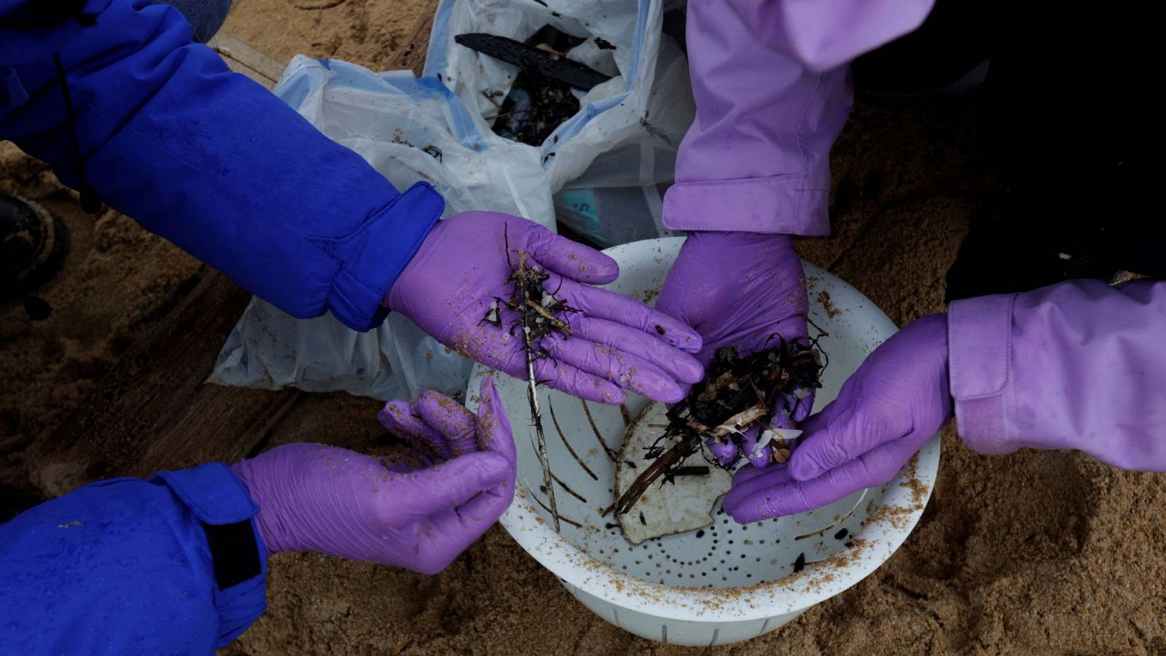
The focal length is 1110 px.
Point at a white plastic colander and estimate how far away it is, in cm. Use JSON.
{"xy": [721, 552], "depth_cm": 72.2}
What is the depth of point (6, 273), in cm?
93.4
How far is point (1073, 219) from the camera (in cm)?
67.6
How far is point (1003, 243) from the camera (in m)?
0.784
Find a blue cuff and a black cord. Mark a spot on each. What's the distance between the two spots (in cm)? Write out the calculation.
Blue cuff: pixel (223, 509), depth ≈ 63.4 cm
Black cord: pixel (84, 186), depth ≈ 68.6 cm
Difference in the image plane ≈ 21.7 cm
Depth difference = 68.6 − 63.4 = 5.2 cm
Distance = √(difference in the image plane² + depth difference²) = √(21.7² + 5.2²) = 22.3 cm
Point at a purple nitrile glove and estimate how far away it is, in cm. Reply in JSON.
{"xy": [574, 271], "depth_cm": 69.5}
